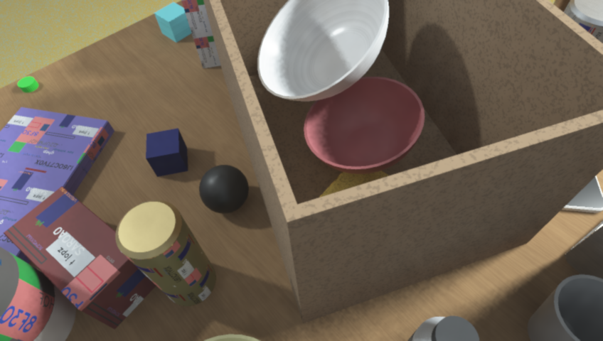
The direct distance between the can located at 166,251 and the ball located at 223,189 works out to 13.1cm.
Measured point to point, the block located at 166,152 and the cap located at 28,84 are 30.4cm apart.
Between the ball located at 223,189 and the surface at 165,171, the one more in the foreground is the ball located at 223,189.
In terms of distance to the camera, between the cap located at 28,84 and the can located at 166,251 the larger belongs to the cap.
Comparing how far the surface at 540,23 and the surface at 367,96 are from the camera, the nearer is the surface at 540,23.
The surface at 36,251 and the surface at 354,2 are 42.7cm apart.
Measured from the camera, the farther of the block located at 166,152 and the surface at 253,56 is the surface at 253,56.
